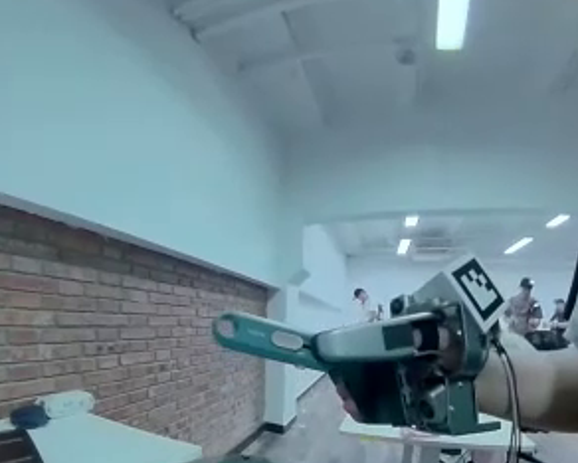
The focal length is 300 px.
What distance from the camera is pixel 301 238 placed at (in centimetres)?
274.5

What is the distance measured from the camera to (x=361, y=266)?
5388 mm

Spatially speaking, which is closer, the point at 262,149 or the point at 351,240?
the point at 262,149

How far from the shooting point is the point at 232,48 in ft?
7.013

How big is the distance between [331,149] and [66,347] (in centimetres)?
271.8

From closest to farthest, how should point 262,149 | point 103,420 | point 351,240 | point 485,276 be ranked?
point 485,276
point 103,420
point 262,149
point 351,240

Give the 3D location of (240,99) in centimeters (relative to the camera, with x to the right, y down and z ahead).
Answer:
(-33.6, -99.9, 225.3)

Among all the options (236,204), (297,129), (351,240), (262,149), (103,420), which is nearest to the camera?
(103,420)

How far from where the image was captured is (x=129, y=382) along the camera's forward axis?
1034 millimetres

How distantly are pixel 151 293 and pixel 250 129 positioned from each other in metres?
1.579

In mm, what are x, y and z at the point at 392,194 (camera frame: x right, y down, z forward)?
(893, -333, 2650)

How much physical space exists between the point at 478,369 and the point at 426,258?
17.862ft

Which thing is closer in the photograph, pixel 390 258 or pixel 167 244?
pixel 167 244

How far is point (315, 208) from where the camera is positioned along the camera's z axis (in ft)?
9.197

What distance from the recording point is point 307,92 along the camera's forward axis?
8.770 ft

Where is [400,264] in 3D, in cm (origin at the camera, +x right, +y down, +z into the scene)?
(196.6, 51.5, 522.7)

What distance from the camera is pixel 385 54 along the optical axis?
2.342 m

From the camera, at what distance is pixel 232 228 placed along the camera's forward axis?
1895 millimetres

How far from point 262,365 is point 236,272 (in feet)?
3.440

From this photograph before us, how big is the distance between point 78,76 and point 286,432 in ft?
9.408

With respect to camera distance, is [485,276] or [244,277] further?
[244,277]

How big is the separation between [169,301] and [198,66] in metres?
1.394

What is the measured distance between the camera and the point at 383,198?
2661 mm
